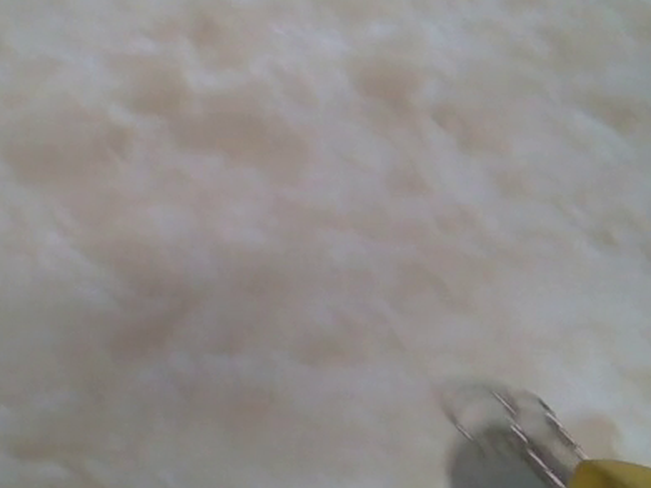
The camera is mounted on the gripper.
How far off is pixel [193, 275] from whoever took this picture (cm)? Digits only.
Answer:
30.9
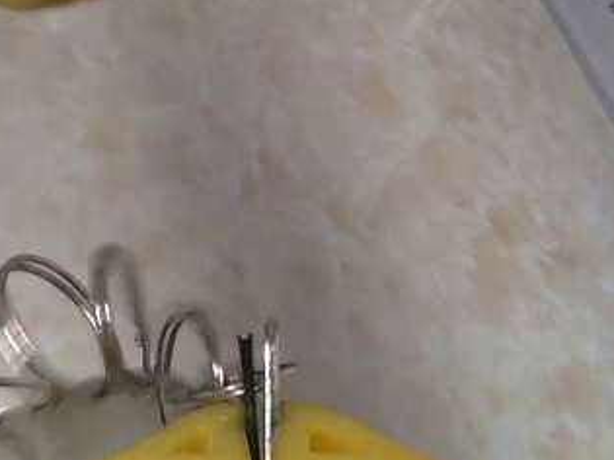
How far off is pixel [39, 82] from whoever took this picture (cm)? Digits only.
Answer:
48.4
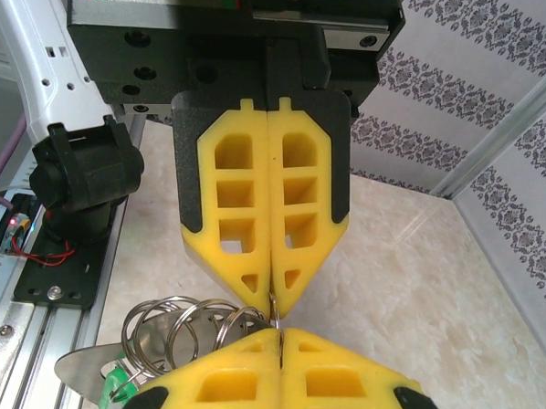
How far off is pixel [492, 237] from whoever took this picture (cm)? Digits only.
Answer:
78.3
